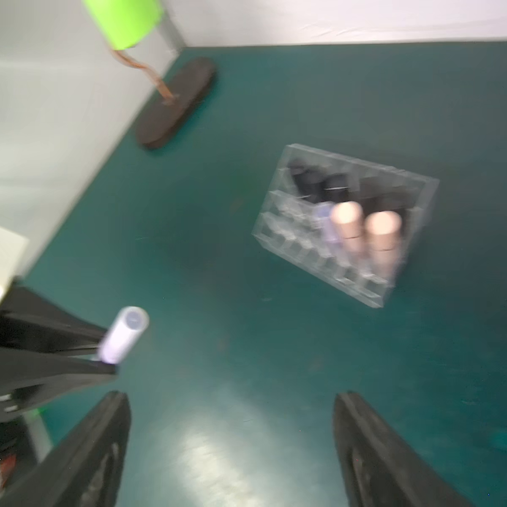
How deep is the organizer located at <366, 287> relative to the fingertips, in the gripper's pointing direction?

around 187 mm

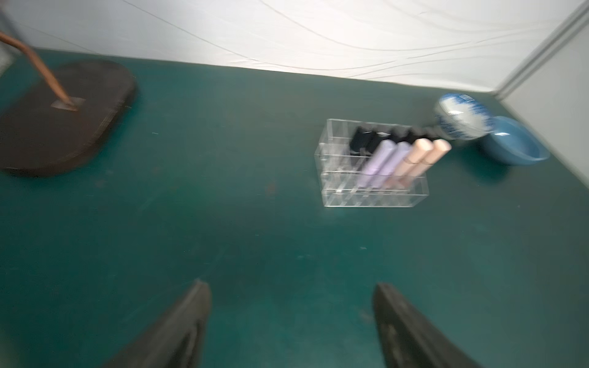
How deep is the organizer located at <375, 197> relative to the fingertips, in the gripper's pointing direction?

around 214 mm

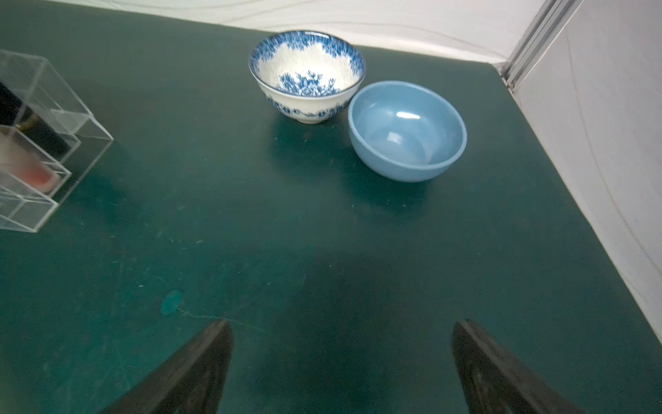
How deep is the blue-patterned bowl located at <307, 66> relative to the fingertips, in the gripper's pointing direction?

around 260 mm

